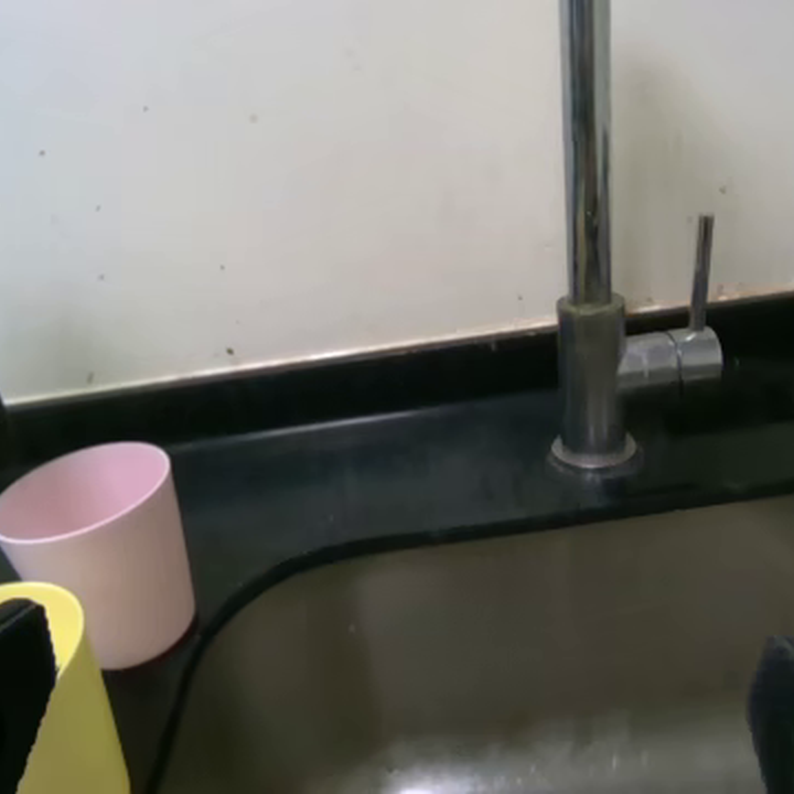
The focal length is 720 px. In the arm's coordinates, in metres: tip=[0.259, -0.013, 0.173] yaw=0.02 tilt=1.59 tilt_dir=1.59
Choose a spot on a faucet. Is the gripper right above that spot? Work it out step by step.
Faucet: pixel (585, 243)
Spot straight below the gripper: below the picture
Error right in the picture ≈ 0.086 m
Error up in the picture ≈ 0.305 m
Picture right, in the arm's axes = (cos(yaw), sin(yaw)) = (cos(0.02), sin(0.02)) = (1.000, 0.020)
Picture up, in the arm's axes = (-sin(yaw), cos(yaw)) = (-0.020, 1.000)
Move = error right · picture right + error up · picture up = 0.086 · (1.000, 0.020) + 0.305 · (-0.020, 1.000) = (0.080, 0.307) m
Goal = tip + move = (0.259, -0.013) + (0.080, 0.307) = (0.339, 0.294) m
Length of the move = √(0.080² + 0.307²) = 0.317 m
Lined up (within 0.02 m)? 0.317 ≥ 0.02, so no
